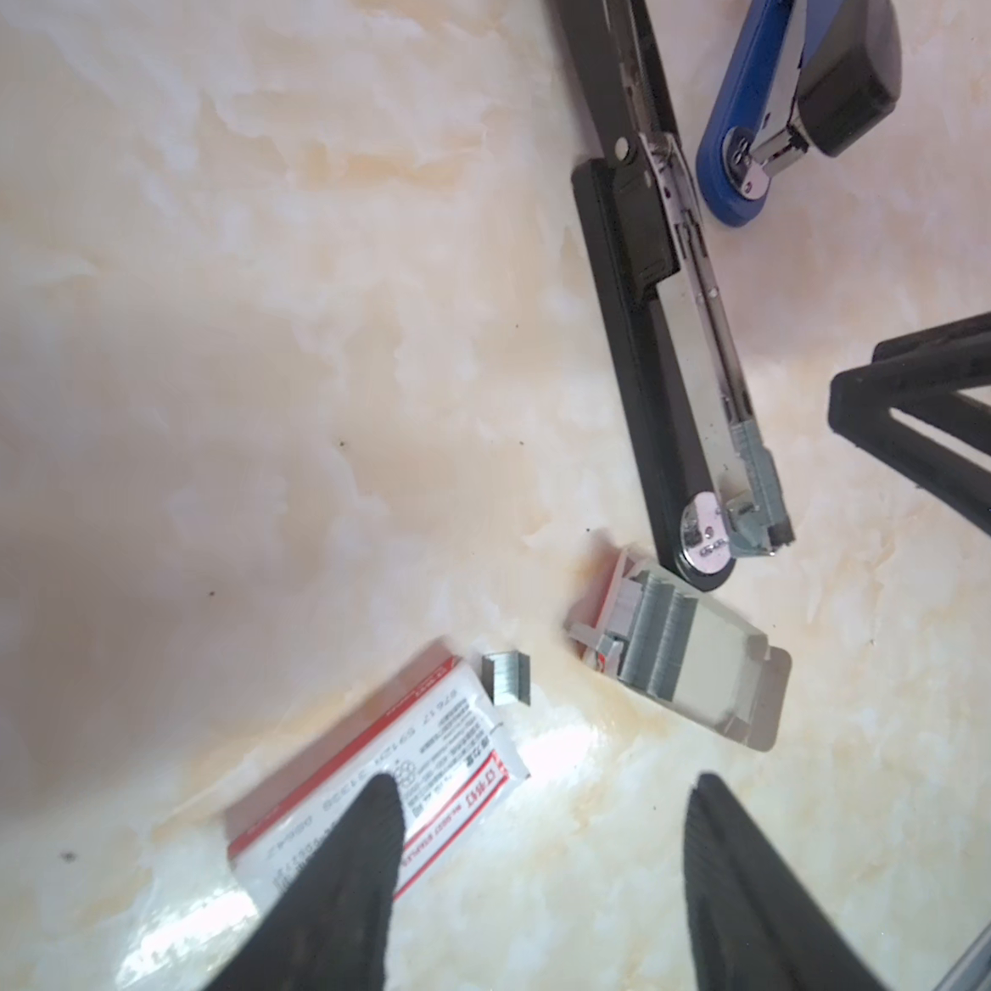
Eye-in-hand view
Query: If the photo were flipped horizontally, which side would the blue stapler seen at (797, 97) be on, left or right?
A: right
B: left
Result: B
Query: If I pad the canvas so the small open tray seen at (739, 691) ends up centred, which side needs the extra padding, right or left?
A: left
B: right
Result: B
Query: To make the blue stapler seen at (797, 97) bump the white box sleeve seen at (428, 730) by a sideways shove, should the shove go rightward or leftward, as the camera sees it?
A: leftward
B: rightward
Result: A
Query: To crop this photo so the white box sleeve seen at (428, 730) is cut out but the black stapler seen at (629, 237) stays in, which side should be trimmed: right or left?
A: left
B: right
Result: A
